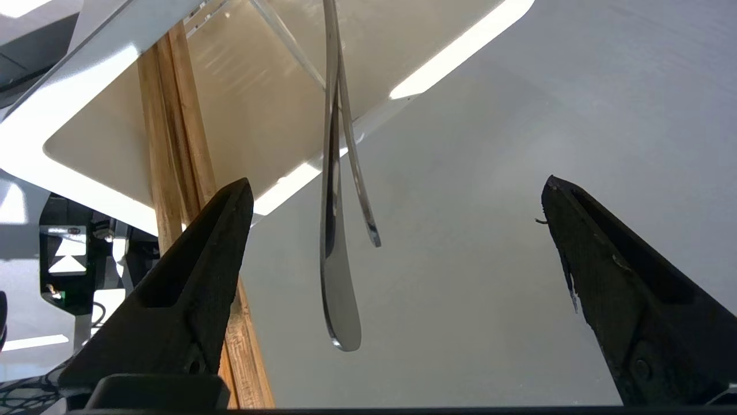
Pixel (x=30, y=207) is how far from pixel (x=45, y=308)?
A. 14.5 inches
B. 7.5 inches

B.

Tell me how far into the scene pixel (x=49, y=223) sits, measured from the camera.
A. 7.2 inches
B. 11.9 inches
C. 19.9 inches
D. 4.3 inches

C.

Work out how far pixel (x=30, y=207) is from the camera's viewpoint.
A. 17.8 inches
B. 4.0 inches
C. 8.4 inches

A.

